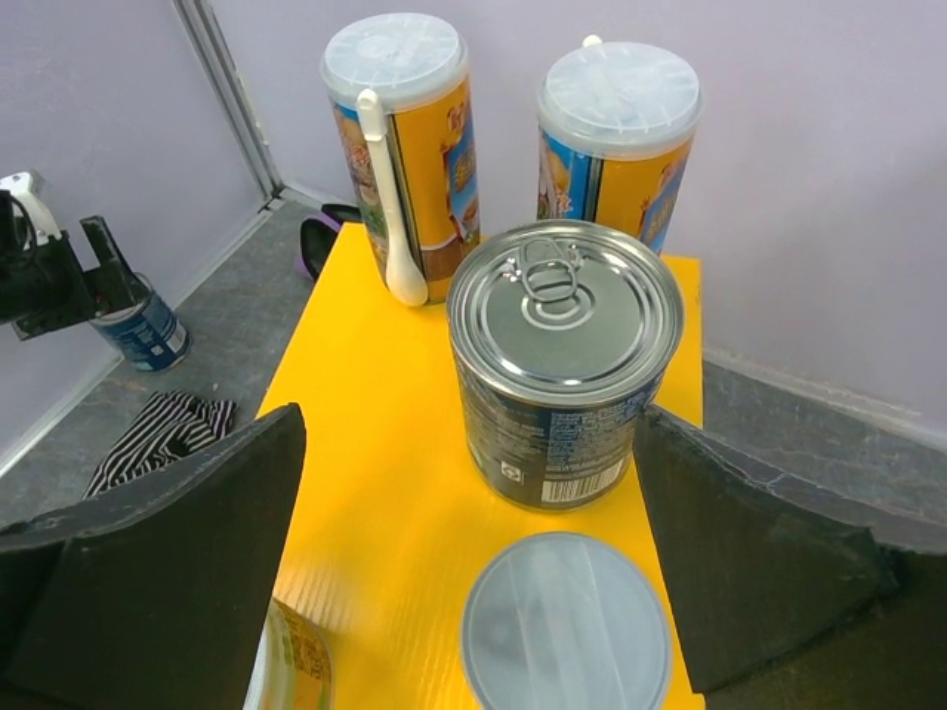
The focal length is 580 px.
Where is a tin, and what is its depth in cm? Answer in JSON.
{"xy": [567, 311], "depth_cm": 21.6}
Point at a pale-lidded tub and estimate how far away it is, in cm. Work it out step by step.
Position in the image: (619, 102)
Opposite edges: (539, 115), (686, 157)
Size in pixels = √((686 − 539)² + (157 − 115)²) = 153 px
Actual size ≈ 6.2 cm
Distance = focal length × actual size ÷ size in pixels = 580 × 6.2 ÷ 153 = 23.5 cm
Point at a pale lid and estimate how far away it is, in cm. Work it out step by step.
Position in the image: (403, 55)
Opposite edges: (323, 75), (465, 47)
Size in pixels = √((465 − 323)² + (75 − 47)²) = 145 px
Actual size ≈ 6.4 cm
Distance = focal length × actual size ÷ size in pixels = 580 × 6.4 ÷ 145 = 25.6 cm
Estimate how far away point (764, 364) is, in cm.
70.1
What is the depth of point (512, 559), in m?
0.20
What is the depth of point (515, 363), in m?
0.20
